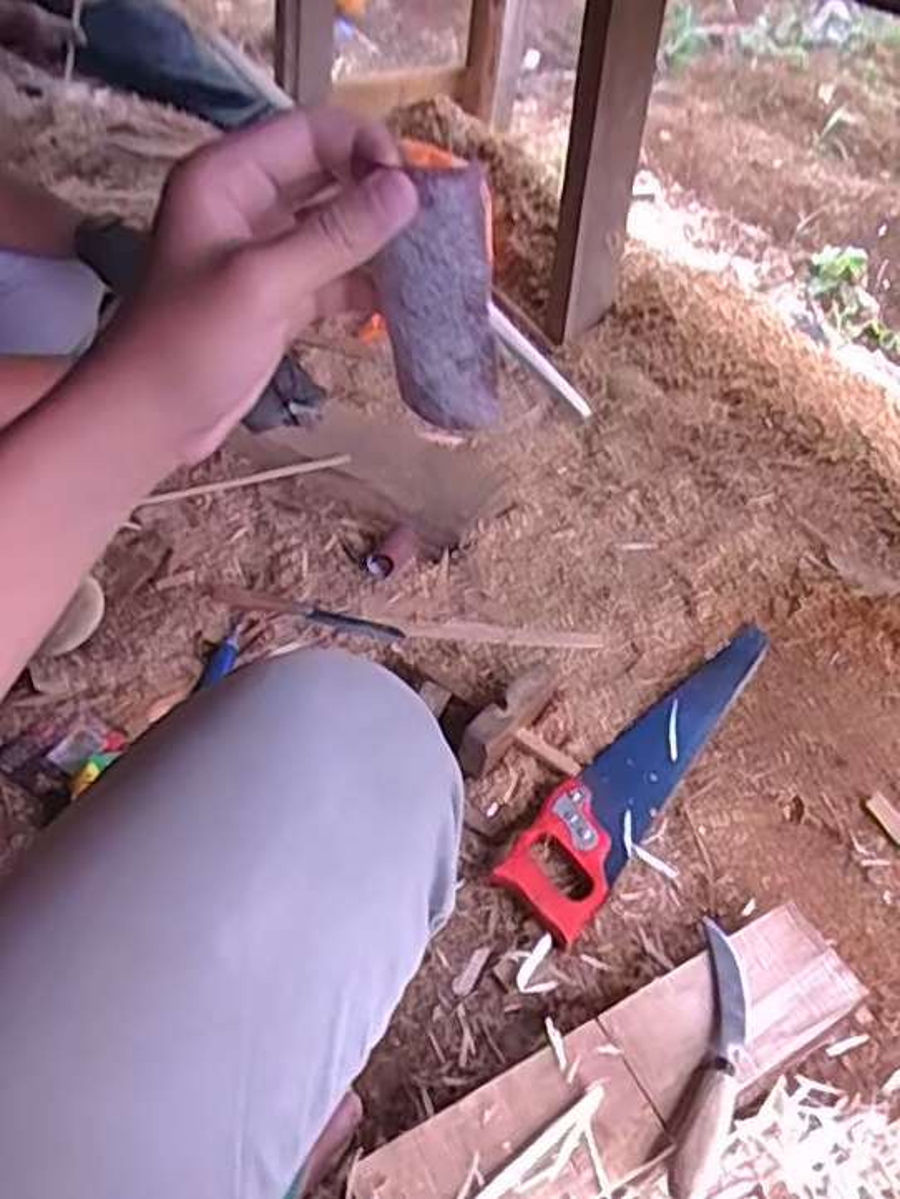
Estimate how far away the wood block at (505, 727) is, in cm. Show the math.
Edges: (550, 666), (463, 772)
Real span ≈ 13.4 cm
Span in pixels = √((550 - 463)² + (772 - 666)²) = 137 px
Focal length ≈ 950 px
Depth = focal length · real span / span in pixels = 950 · 13.4 / 137 = 92.9 cm
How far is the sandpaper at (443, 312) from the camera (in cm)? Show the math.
Edges: (425, 167), (441, 430)
Real span ≈ 9.5 cm
Span in pixels = √((441 - 425)² + (430 - 167)²) = 263 px
Depth = focal length · real span / span in pixels = 950 · 9.5 / 263 = 34.3 cm
